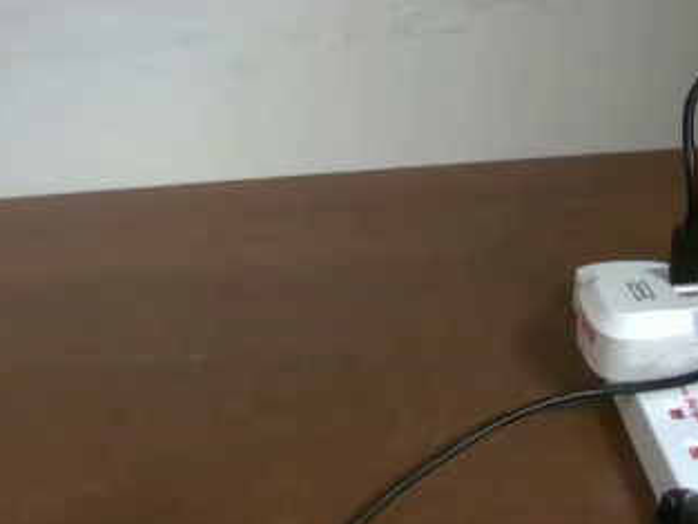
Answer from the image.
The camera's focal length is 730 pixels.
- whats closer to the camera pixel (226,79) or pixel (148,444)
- pixel (148,444)
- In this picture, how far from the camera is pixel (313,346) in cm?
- 41.4 cm
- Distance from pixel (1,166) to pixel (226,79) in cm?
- 22.0 cm
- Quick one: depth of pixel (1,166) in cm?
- 62.1 cm
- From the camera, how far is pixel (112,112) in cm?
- 59.9 cm
